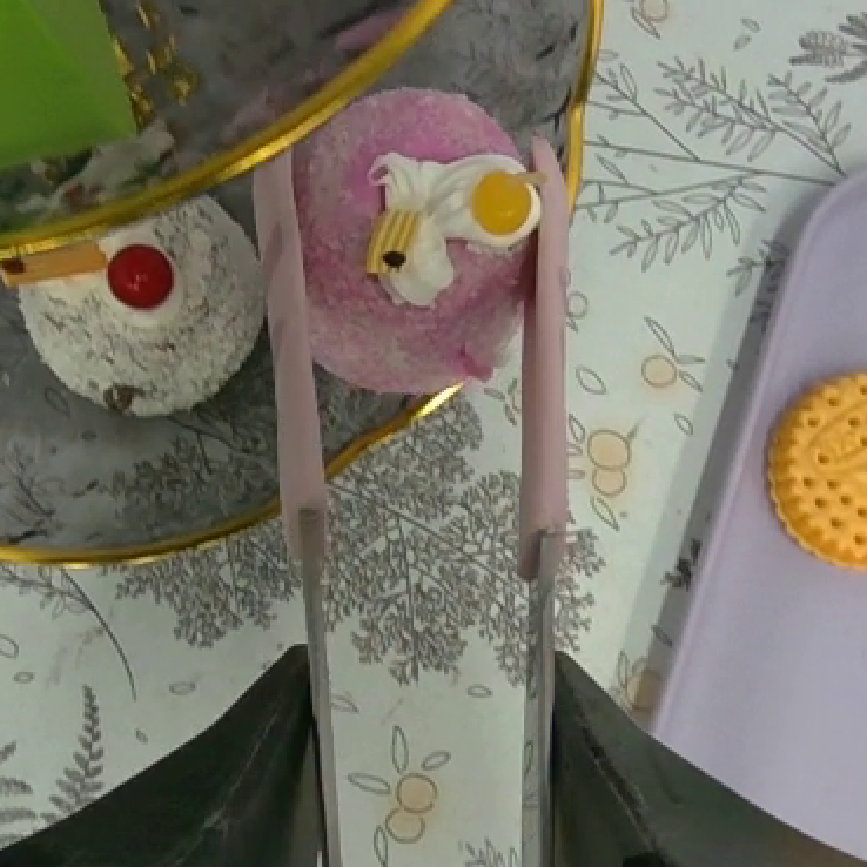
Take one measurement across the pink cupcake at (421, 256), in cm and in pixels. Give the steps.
Real size: about 4.3 cm
Endpoints: (404, 91), (436, 390)
Size in the image = sqrt((436 - 404)^2 + (390 - 91)^2) = 301 px
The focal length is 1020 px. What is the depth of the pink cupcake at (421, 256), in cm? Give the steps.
Distance from the camera = focal length * real size / size in the image = 1020 * 4.3 / 301 = 14.6 cm
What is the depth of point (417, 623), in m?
0.246
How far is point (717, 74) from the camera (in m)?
0.262
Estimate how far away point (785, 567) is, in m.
0.250
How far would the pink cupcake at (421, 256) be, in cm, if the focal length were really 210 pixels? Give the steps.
Distance from the camera = focal length * real size / size in the image = 210 * 4.3 / 301 = 3.0 cm
